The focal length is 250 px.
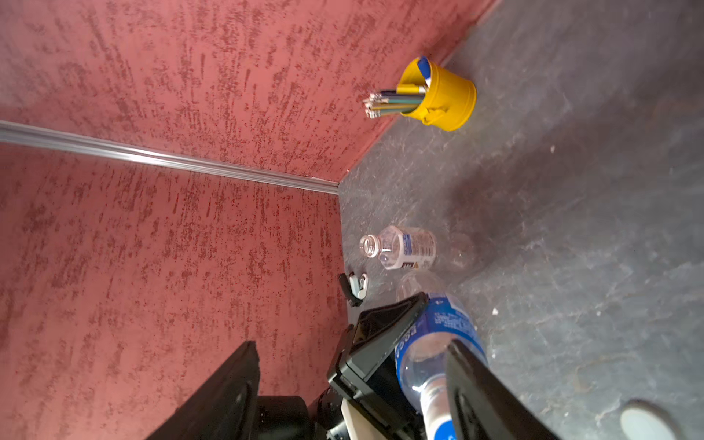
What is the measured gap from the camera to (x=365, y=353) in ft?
0.654

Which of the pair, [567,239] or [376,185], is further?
[376,185]

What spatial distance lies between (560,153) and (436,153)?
0.226 meters

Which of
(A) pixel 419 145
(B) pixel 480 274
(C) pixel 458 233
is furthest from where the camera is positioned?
(A) pixel 419 145

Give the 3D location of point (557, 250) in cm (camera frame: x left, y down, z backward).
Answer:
(-28.0, 4.3, -32.8)

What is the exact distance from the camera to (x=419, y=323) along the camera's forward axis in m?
0.189

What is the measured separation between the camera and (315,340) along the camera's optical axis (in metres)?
0.795

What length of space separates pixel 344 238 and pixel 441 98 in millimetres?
560

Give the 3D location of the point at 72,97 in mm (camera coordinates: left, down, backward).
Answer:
(619, -247, -554)

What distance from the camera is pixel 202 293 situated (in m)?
0.692

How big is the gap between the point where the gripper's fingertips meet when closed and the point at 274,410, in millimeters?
190

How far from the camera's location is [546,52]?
362mm

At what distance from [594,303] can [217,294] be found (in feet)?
2.608

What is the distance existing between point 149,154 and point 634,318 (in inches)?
41.02

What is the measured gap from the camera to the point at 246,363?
0.087m

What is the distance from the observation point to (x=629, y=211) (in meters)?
0.274

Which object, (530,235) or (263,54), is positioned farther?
(263,54)

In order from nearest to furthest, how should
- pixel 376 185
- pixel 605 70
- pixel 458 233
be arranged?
pixel 605 70 → pixel 458 233 → pixel 376 185

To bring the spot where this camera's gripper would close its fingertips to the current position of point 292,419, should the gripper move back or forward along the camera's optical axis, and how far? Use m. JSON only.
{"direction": "forward", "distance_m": 0.133}

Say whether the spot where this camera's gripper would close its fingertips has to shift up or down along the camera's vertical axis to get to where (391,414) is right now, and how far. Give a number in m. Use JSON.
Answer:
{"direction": "down", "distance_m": 0.101}

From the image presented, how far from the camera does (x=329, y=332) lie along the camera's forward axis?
0.825 meters

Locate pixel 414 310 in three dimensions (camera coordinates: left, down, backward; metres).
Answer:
(-0.055, 0.073, -0.203)

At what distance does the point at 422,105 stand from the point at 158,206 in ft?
2.461

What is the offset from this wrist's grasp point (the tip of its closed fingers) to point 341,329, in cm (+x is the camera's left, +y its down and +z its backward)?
(2.3, 31.3, -75.3)

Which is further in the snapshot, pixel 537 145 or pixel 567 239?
pixel 537 145

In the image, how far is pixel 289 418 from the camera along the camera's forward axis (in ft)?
0.748

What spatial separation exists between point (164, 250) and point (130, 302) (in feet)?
0.444
